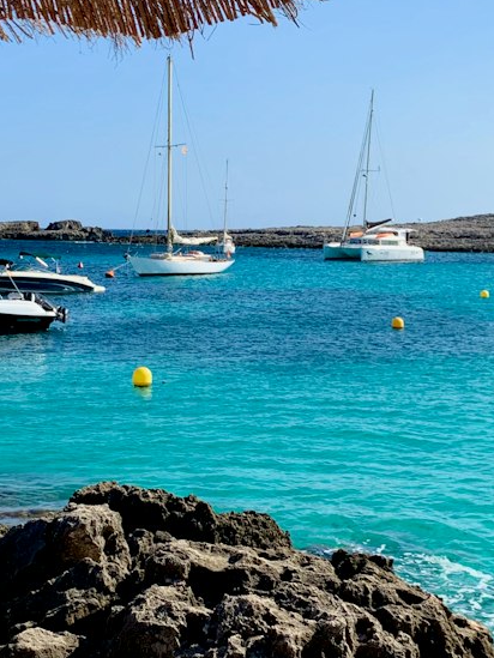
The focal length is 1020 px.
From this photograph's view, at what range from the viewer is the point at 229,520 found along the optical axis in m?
7.28

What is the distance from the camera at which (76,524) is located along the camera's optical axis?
233 inches

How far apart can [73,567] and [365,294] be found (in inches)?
1586

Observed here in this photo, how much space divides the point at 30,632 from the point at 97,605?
22.9 inches

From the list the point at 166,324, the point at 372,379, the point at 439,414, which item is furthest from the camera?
the point at 166,324

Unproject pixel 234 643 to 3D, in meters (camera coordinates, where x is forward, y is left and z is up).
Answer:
(4.01, 0.04, -1.20)

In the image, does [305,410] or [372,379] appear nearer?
[305,410]

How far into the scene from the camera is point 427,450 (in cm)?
1459

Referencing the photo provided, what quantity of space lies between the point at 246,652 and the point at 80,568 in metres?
1.73

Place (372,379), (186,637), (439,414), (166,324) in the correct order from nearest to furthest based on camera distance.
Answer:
1. (186,637)
2. (439,414)
3. (372,379)
4. (166,324)

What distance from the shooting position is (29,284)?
132ft

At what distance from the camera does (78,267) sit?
2508 inches

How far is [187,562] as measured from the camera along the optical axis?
4950 mm

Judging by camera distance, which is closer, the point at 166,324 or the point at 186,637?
the point at 186,637

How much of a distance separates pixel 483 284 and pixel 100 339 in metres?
30.1

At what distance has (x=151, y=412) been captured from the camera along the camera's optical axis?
58.3ft

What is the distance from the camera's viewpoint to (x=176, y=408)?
18214mm

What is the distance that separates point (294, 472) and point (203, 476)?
1158 mm

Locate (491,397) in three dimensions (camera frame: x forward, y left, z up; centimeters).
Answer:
(1952, -468, -130)

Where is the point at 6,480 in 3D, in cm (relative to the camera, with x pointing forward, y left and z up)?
(1285, 294, -184)

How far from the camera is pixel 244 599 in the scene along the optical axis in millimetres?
4257

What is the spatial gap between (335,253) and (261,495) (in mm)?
58061

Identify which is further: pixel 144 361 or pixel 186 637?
pixel 144 361
